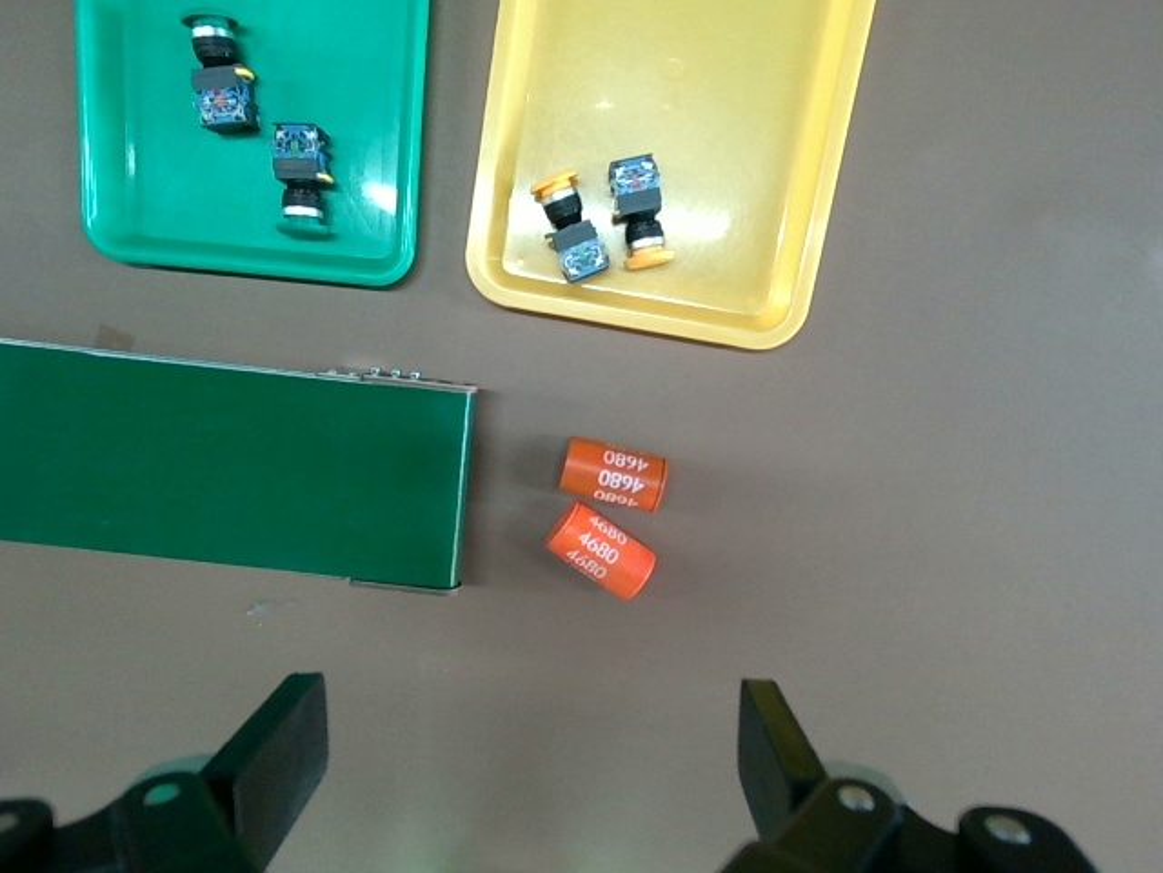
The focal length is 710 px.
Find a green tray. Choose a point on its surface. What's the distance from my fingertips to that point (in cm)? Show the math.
Where the fingertips would meet: pixel (540, 695), depth ≈ 16.4 cm
Green tray: pixel (184, 195), depth ≈ 55.1 cm
Ahead = object depth − fingertip depth = 55.1 − 16.4 = 38.7 cm
Right of the fingertips ≈ -30.7 cm
Down from the fingertips ≈ -25.3 cm
Distance = √(ahead² + right² + down²) = √(38.7² + (-30.7)² + (-25.3)²) = 55.5 cm
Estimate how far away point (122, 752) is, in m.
0.637
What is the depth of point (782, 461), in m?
0.589
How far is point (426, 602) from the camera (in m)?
0.611
